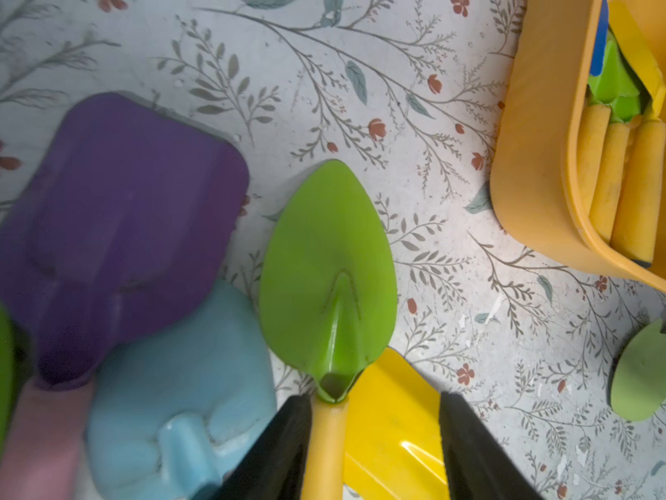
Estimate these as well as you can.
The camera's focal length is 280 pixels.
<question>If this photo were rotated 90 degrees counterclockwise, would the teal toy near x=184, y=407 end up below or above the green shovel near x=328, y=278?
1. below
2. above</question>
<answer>1. below</answer>
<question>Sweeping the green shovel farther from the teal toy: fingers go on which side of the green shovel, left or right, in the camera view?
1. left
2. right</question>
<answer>1. left</answer>
